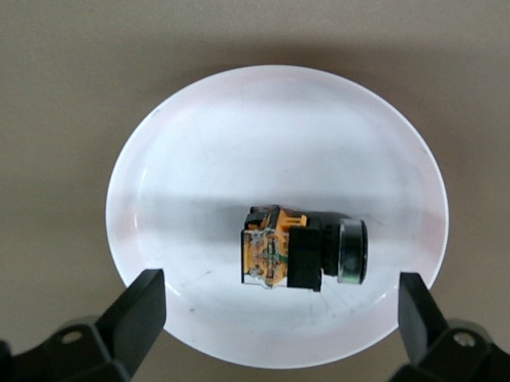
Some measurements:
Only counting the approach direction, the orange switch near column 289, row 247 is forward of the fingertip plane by 42 millimeters.
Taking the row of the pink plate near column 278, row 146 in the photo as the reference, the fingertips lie below it.
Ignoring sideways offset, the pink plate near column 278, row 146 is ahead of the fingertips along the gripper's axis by 62 millimeters.
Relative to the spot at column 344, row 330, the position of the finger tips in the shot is higher.
